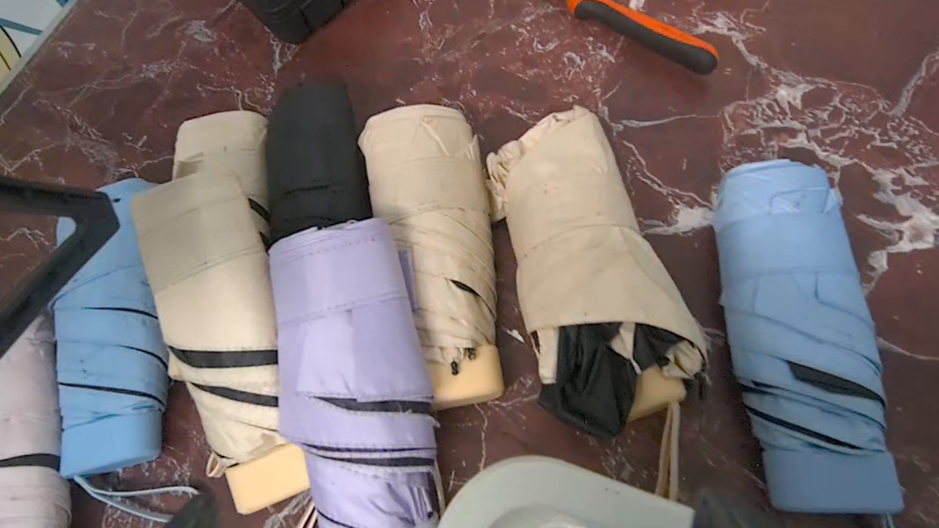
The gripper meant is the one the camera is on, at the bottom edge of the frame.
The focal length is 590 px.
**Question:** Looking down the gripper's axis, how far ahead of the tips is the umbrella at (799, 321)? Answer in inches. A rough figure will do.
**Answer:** 6 inches

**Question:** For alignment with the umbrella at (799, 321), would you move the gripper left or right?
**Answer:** Right

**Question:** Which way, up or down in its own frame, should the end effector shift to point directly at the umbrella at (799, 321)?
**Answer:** Down

